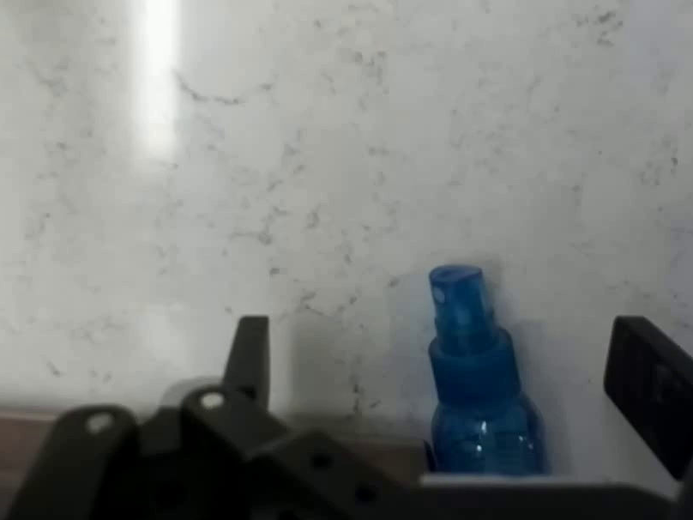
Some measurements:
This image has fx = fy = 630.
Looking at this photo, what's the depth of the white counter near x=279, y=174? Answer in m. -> 0.175 metres
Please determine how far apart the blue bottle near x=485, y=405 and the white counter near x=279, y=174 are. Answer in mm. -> 85 millimetres
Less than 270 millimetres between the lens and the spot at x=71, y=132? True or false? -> true
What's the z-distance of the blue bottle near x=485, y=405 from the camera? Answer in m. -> 0.174 metres
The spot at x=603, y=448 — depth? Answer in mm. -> 202 millimetres
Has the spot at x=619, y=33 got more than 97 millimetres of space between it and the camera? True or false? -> true
